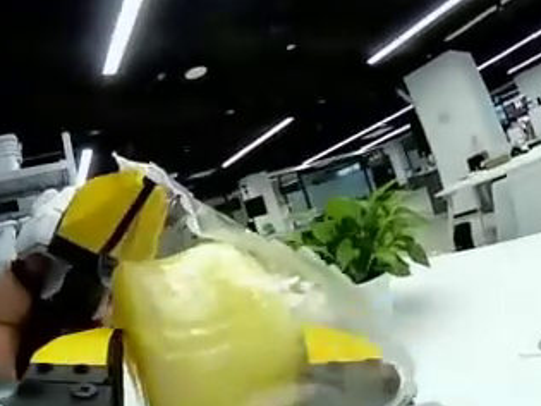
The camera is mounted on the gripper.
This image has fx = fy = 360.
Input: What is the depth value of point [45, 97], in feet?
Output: About 9.5 feet.
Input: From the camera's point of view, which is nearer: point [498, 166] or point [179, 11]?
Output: Point [179, 11].
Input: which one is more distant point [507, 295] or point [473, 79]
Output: Point [473, 79].
